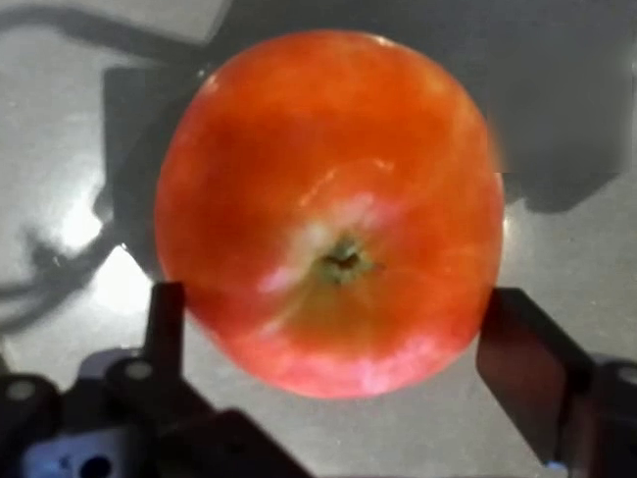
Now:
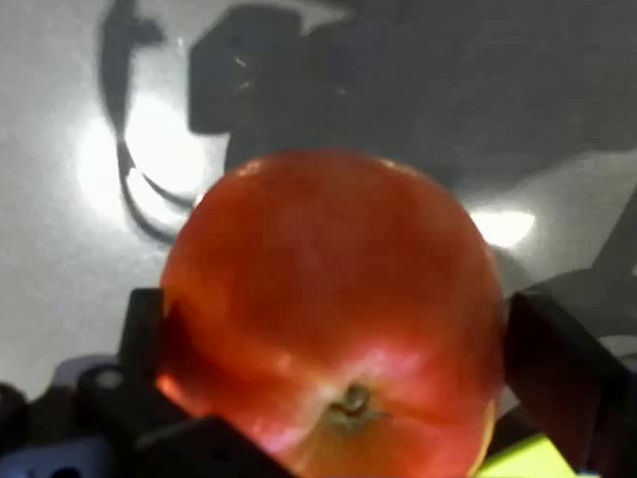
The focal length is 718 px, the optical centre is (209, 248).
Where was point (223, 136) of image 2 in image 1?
hidden
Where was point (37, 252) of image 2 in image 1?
hidden
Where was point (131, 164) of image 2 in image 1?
hidden
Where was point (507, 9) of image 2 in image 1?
[623, 112]
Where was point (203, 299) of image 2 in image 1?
moved
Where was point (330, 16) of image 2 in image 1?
hidden
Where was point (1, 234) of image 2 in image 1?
hidden
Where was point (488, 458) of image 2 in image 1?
out of view
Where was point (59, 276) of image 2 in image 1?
out of view
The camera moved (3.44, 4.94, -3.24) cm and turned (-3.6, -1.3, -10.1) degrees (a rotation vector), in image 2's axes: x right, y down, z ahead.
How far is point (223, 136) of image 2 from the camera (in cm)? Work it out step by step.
Same point in image 1: hidden, so can't triangulate
Depth by eye: about 25.9 cm
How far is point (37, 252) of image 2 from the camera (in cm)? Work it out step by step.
Same point in image 1: hidden, so can't triangulate
Depth by eye: about 27.7 cm
